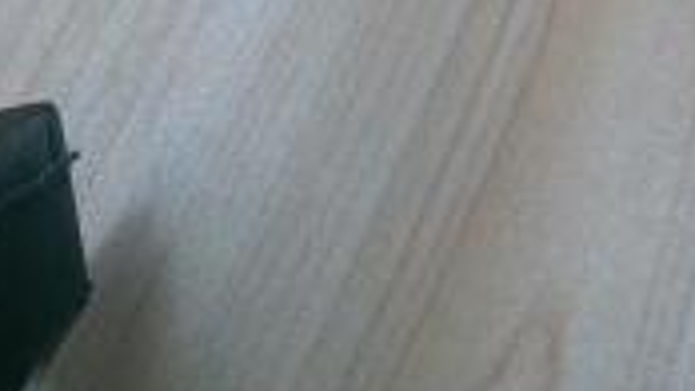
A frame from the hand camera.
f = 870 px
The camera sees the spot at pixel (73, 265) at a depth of 0.092 metres.
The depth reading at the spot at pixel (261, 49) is 0.107 metres.
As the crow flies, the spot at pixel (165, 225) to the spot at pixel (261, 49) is 0.024 metres.
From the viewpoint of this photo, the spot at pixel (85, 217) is 0.102 metres away.
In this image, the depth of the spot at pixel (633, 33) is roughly 0.104 metres.
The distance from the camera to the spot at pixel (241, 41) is 0.108 metres.
